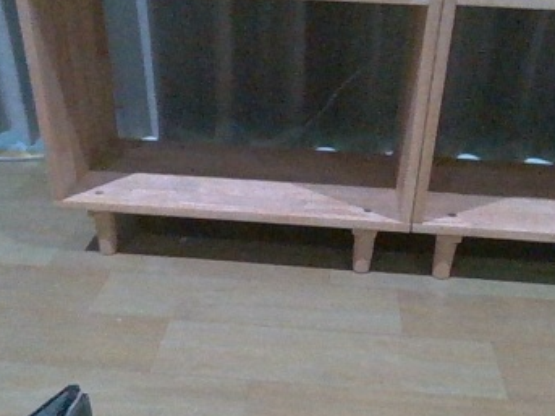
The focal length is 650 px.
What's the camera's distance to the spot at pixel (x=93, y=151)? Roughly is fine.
1.26 m
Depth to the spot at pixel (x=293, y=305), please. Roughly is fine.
1.03 m
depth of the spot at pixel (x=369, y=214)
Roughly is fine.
1.11 m
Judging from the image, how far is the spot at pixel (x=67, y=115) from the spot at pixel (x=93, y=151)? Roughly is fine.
0.13 m
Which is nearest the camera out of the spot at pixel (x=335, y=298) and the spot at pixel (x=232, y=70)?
the spot at pixel (x=335, y=298)
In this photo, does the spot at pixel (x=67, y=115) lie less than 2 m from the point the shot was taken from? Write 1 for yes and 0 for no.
1
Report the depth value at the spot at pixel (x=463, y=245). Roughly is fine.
1.20 m
